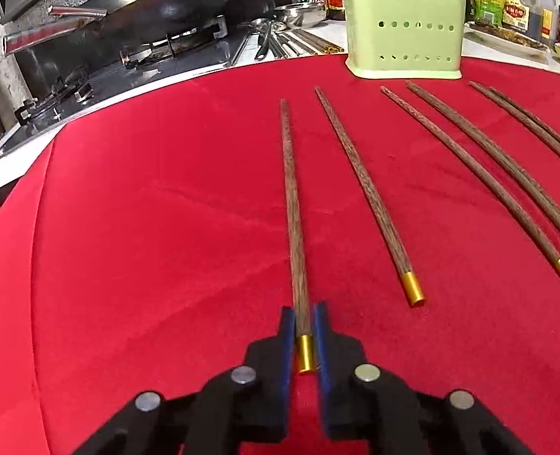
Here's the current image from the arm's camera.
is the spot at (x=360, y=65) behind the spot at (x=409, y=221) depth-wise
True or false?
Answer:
True.
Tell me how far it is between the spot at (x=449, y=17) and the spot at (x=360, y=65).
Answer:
Roughly 0.126 m.
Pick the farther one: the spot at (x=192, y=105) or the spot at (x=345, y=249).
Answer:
The spot at (x=192, y=105) is further away.
